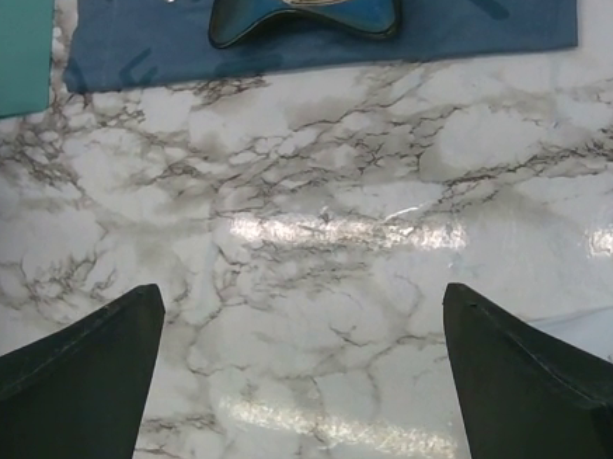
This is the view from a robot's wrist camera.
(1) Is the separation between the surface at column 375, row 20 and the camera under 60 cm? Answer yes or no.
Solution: Yes
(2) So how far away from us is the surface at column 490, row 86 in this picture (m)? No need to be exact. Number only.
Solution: 0.36
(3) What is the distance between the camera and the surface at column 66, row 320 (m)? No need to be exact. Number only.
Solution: 0.50
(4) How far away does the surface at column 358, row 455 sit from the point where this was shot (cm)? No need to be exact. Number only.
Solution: 37
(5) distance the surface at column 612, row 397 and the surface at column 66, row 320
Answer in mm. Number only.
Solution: 499
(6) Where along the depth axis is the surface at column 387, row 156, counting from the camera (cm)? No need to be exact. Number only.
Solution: 38
